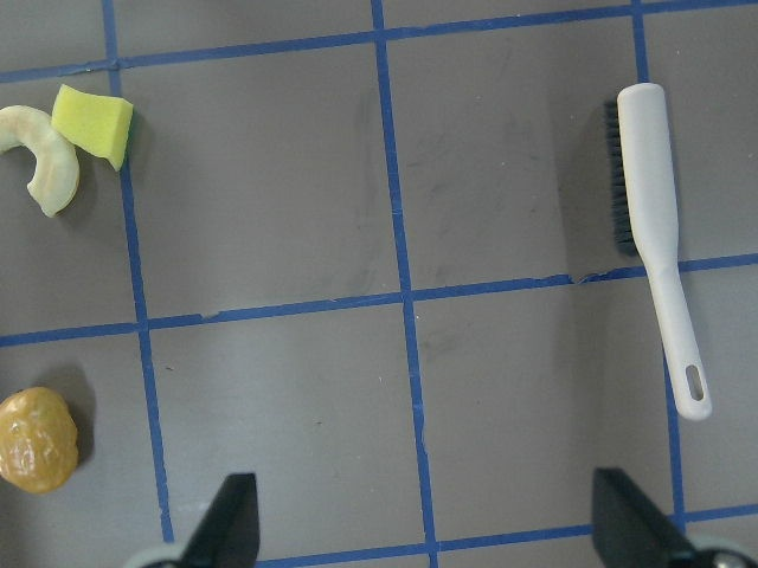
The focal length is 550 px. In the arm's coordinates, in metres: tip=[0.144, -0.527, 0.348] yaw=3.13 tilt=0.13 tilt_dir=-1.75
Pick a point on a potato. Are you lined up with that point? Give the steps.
Potato: at (36, 441)
Going straight down, the gripper lands at: (390, 356)
Error right in the picture: about -0.299 m
Error up in the picture: about -0.060 m
Picture right, in the arm's axes = (cos(yaw), sin(yaw)) = (cos(3.13), sin(3.13)) = (-1.000, 0.012)
Picture up, in the arm's axes = (-sin(yaw), cos(yaw)) = (-0.012, -1.000)
Move = error right * picture right + error up * picture up = -0.299 * (-1.000, 0.012) + (-0.060) * (-0.012, -1.000) = (0.300, 0.056) m
Target = tip + move = (0.144, -0.527) + (0.300, 0.056) = (0.444, -0.471) m
Length of the move = sqrt(0.300^2 + 0.056^2) = 0.305 m
Lined up (within 0.02 m)? 0.305 >= 0.02, so no
